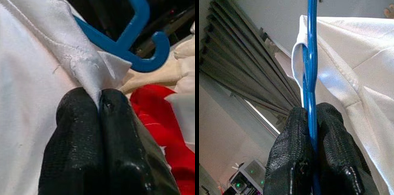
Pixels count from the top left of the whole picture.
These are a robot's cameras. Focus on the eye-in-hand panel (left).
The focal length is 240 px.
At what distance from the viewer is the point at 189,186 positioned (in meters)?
0.171

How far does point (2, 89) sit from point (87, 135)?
0.227 feet

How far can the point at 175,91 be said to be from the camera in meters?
0.330

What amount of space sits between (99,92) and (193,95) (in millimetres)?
177

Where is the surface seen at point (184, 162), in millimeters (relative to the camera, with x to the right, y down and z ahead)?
(61, 46, 180)

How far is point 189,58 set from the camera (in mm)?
427

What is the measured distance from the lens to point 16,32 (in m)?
0.118

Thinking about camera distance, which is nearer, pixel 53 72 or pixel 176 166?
pixel 53 72

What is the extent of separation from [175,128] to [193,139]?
16 millimetres

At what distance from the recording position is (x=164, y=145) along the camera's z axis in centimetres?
20.0

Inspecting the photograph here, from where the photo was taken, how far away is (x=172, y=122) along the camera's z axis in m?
0.220

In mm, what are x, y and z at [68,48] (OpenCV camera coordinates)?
(-12, -21, 100)

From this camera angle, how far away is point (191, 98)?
0.768 ft

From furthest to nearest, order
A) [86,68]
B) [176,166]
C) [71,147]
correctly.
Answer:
[176,166]
[86,68]
[71,147]

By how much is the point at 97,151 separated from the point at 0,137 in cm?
6.6

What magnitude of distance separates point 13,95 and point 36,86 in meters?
0.013

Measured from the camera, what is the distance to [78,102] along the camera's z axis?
7.7cm

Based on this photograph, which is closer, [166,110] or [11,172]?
[11,172]

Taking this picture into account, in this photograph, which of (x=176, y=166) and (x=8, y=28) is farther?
(x=176, y=166)

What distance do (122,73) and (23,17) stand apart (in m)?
0.055

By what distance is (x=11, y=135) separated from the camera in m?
0.109

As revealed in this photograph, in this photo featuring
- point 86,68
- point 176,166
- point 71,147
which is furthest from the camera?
point 176,166

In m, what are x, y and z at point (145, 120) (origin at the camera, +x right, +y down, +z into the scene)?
(0.045, 0.021, 0.234)
